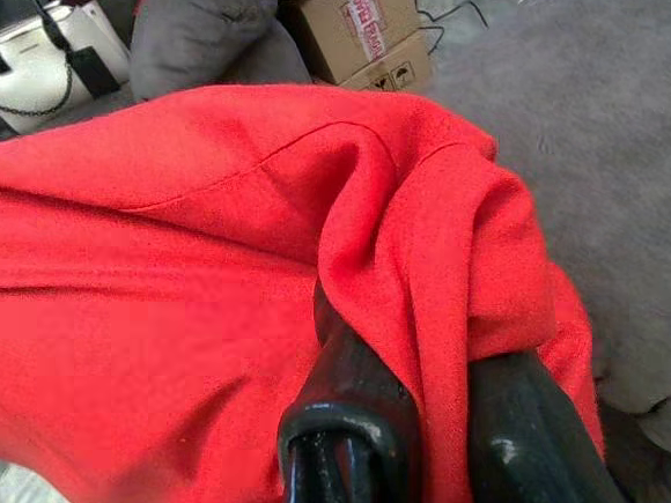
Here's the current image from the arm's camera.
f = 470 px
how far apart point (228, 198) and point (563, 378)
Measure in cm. 7.4 centimetres
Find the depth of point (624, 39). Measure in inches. 8.8 inches
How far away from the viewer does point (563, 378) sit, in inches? 3.4 inches
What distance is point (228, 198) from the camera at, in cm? 9.6 centimetres
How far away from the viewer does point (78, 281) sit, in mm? 109 millimetres
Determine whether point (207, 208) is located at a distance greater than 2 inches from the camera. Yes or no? yes
